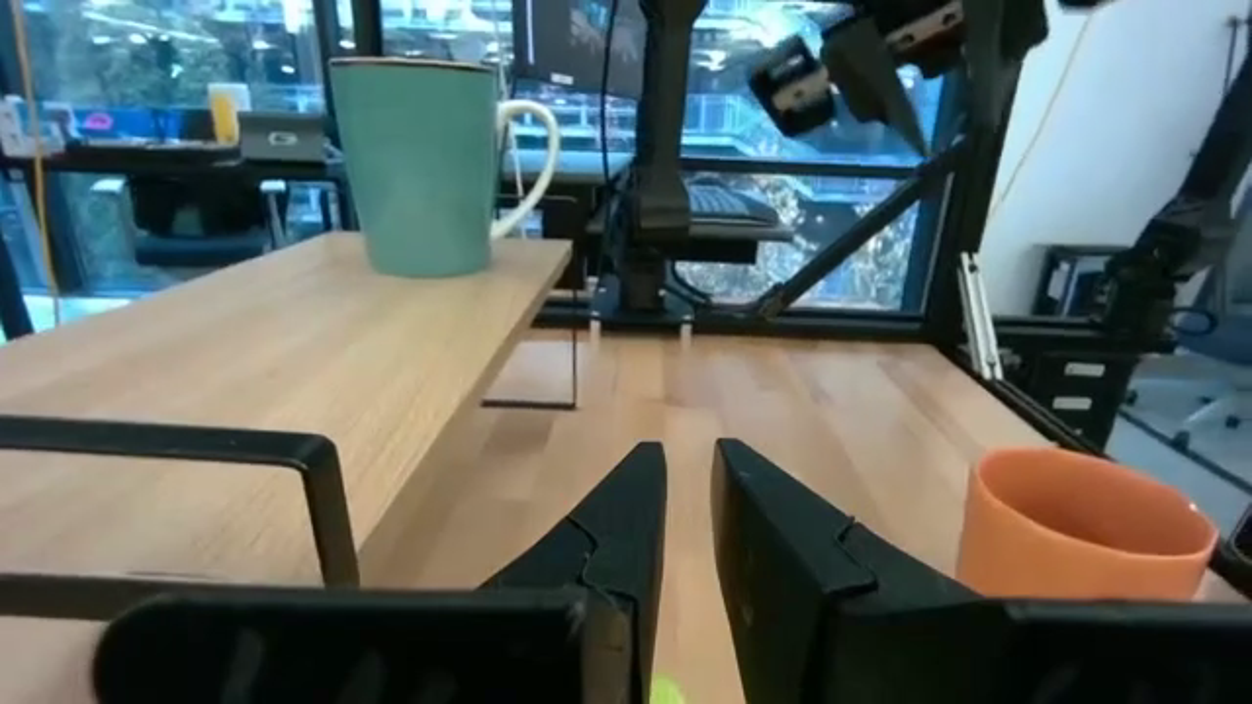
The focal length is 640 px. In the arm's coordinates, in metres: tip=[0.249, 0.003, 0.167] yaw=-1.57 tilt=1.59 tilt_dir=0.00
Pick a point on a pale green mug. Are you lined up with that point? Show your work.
Pale green mug: at (409, 161)
Where the gripper would land, going straight down: (673, 652)
Error right in the image ~ -0.138 m
Error up in the image ~ 0.276 m
Image right, in the arm's axes = (cos(yaw), sin(yaw)) = (cos(-1.57), sin(-1.57)) = (0.001, -1.000)
Image up, in the arm's axes = (-sin(yaw), cos(yaw)) = (1.000, 0.001)
Move = error right * image right + error up * image up = -0.138 * (0.001, -1.000) + 0.276 * (1.000, 0.001) = (0.276, 0.138) m
New position = tip + move = (0.249, 0.003) + (0.276, 0.138) = (0.525, 0.141) m
Length of the move = sqrt(0.276**2 + 0.138**2) = 0.309 m
Lined up (within 0.02 m)? 0.309 >= 0.02, so no
